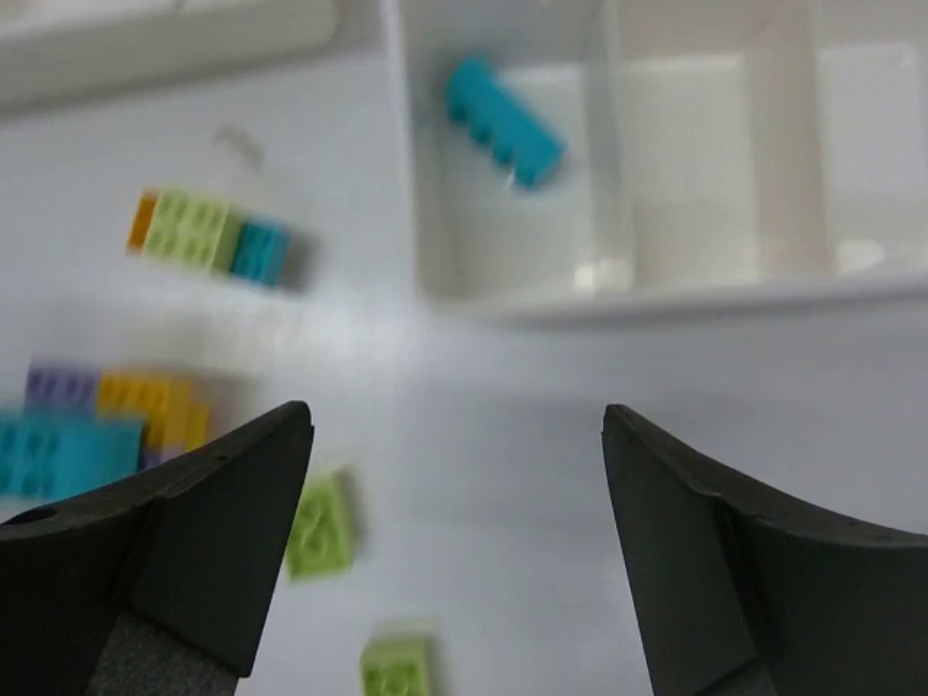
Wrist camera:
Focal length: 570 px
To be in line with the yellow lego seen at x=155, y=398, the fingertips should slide 13.8 cm to the left.
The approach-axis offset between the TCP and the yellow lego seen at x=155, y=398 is 6.2 cm.
